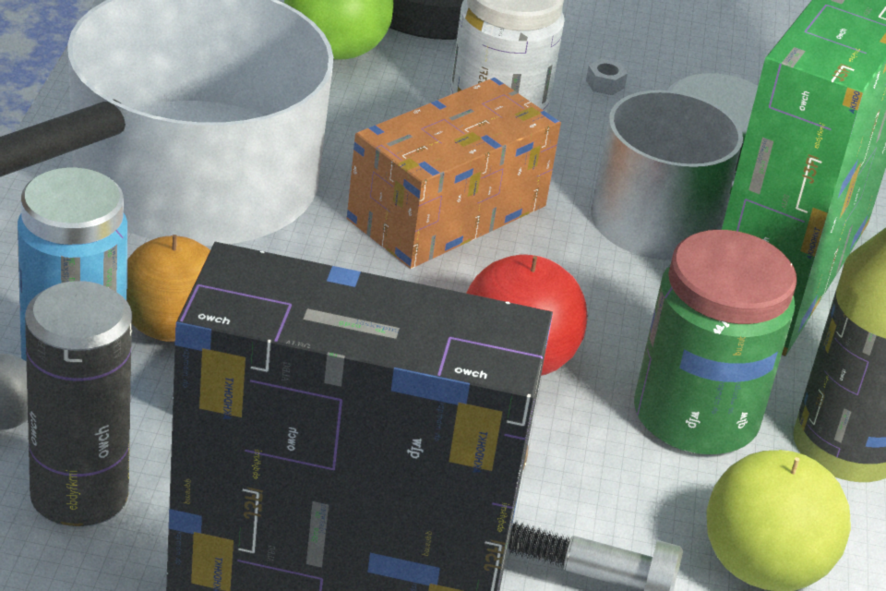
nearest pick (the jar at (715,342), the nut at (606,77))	The jar
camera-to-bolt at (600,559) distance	103.9 cm
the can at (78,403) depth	98.9 cm
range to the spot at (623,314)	124.8 cm
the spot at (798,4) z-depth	159.0 cm
